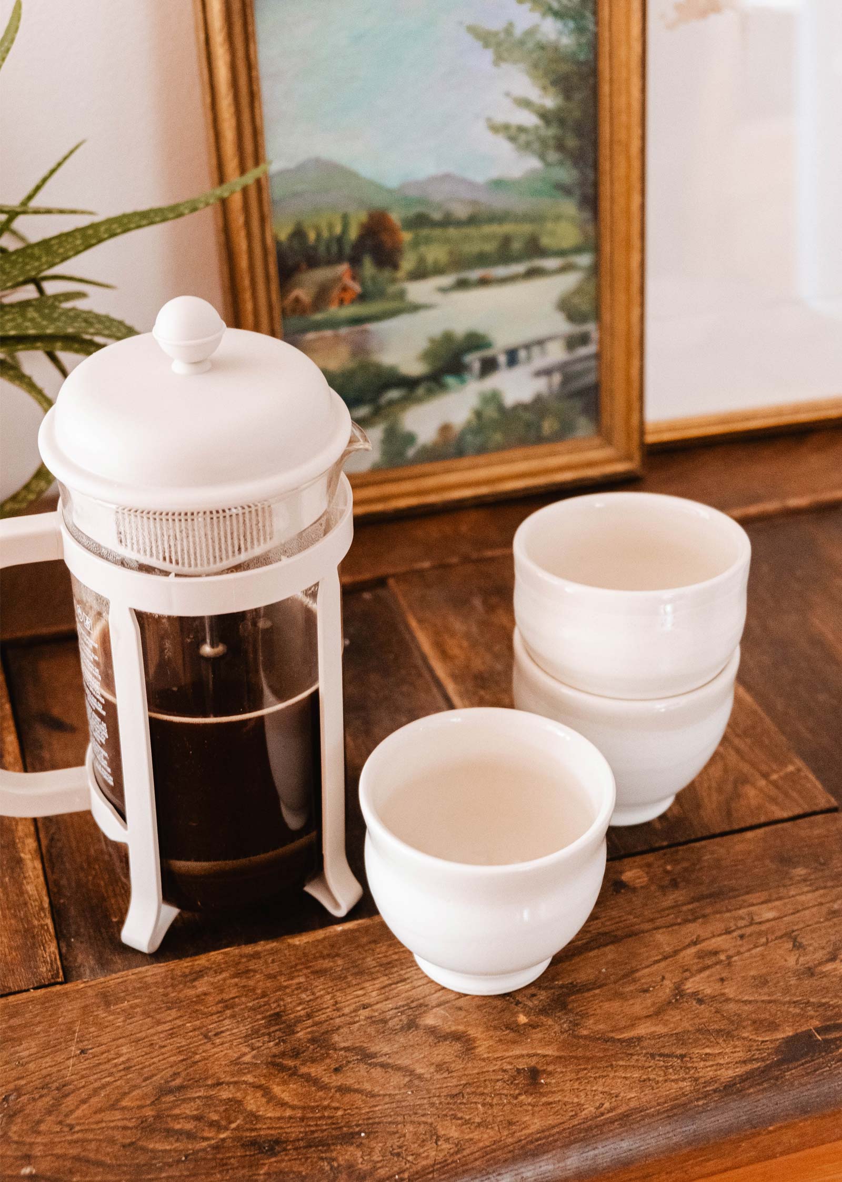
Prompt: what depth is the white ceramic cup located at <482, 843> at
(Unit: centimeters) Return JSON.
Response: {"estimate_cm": 70.2}

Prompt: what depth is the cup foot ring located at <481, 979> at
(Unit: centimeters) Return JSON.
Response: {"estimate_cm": 66.9}

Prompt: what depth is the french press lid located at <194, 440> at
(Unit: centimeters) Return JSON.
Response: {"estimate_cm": 60.3}

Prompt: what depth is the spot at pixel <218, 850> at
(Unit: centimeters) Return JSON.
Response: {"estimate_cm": 68.7}

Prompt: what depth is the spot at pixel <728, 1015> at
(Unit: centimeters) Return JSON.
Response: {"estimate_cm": 66.8}

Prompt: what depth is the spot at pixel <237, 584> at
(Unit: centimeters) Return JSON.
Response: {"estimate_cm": 62.8}

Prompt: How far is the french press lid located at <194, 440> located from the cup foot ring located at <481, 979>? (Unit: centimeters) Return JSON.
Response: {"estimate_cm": 22.6}

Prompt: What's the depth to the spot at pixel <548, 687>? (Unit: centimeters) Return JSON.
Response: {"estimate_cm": 72.6}

